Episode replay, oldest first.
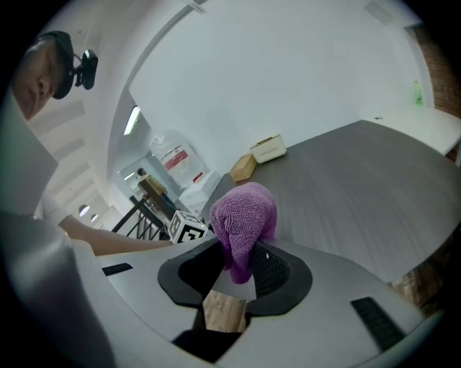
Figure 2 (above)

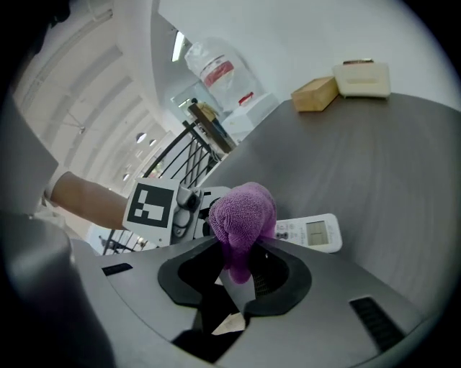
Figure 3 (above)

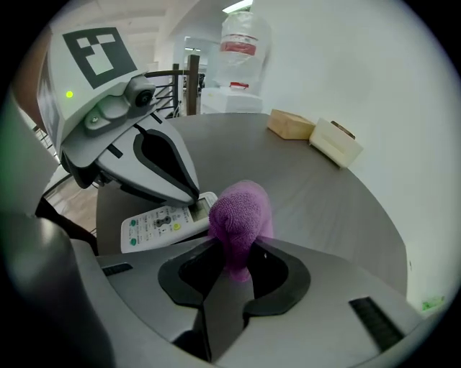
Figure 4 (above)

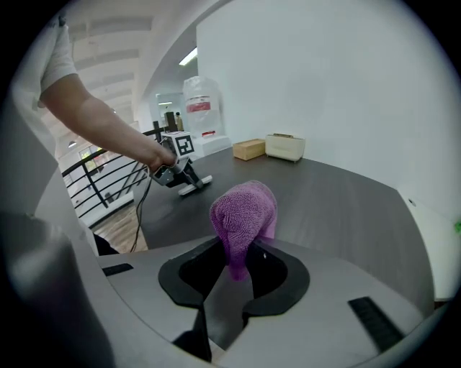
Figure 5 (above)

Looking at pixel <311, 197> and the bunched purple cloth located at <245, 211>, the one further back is pixel <311, 197>.
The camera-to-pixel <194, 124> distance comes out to 72.1 cm.
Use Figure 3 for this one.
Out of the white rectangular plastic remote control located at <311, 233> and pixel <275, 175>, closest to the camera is the white rectangular plastic remote control located at <311, 233>.
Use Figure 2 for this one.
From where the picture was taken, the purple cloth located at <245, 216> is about 8.7 cm away.
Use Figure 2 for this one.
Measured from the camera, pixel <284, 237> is 25.7 cm away.
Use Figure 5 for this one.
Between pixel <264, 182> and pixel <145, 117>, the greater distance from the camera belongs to pixel <145, 117>.
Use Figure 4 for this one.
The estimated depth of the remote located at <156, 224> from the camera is 10.8 cm.
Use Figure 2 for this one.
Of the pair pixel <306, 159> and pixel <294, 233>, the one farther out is pixel <306, 159>.
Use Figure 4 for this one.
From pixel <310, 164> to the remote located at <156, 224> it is 40.4 cm.
